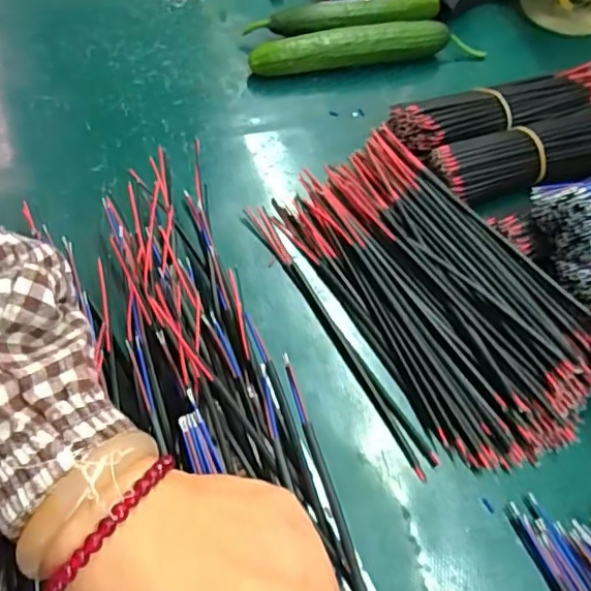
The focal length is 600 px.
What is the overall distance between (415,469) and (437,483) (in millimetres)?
12

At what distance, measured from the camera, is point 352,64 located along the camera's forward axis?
1.577 feet

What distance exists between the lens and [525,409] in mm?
340

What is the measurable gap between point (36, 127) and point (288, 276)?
0.22 m

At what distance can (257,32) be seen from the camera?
48.6 cm

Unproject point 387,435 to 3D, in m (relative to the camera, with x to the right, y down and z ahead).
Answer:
(0.050, 0.075, 0.343)

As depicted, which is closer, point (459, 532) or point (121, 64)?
point (459, 532)

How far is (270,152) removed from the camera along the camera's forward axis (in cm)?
43.7

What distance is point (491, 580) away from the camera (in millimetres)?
315

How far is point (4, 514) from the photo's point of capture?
20.2cm

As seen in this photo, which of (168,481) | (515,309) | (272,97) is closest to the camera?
(168,481)

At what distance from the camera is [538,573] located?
318mm

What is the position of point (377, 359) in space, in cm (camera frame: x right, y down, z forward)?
(4.8, 3.6, 36.6)

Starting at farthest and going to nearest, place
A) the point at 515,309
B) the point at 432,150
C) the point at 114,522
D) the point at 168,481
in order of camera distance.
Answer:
the point at 432,150 > the point at 515,309 > the point at 168,481 > the point at 114,522

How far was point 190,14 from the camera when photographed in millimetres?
508

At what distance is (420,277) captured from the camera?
0.37 m

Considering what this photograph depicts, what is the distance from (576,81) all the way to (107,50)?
14.91 inches

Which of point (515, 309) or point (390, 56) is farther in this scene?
point (390, 56)

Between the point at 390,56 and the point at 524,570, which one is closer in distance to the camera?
the point at 524,570

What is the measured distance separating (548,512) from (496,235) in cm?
15.9

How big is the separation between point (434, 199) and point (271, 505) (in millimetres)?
237

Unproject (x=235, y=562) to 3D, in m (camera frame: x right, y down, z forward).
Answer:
(-0.022, 0.092, 0.220)

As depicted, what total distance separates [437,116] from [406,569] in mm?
289
